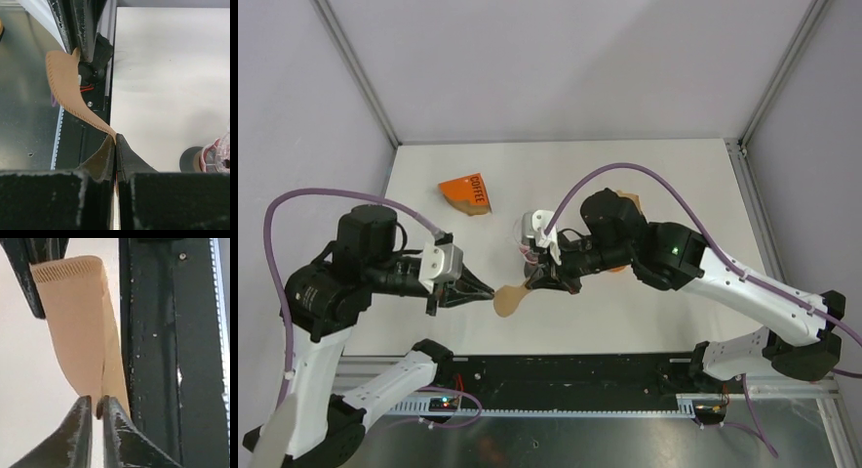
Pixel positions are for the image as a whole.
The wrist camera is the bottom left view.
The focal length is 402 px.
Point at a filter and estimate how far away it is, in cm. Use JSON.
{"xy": [82, 328], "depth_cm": 15.5}
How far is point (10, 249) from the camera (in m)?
0.168
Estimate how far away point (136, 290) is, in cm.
57.2
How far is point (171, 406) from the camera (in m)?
0.510
